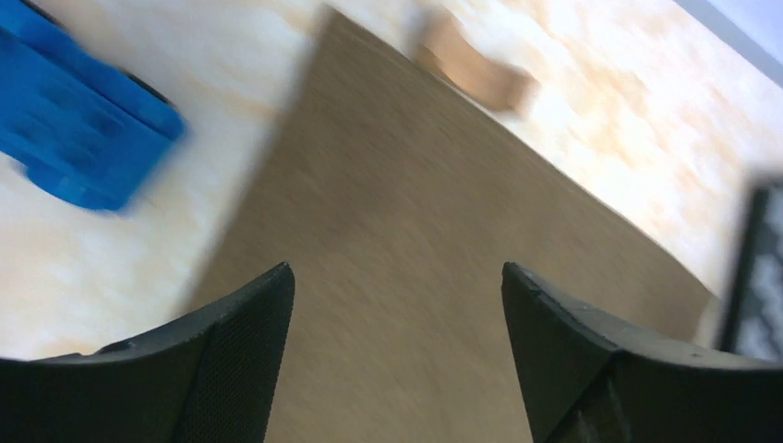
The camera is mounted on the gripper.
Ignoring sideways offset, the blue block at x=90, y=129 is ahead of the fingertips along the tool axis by 2.1 in.
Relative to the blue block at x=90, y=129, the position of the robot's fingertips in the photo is lower.
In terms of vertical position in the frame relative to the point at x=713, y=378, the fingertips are further up.
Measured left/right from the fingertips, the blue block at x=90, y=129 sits 5.0 in to the left.
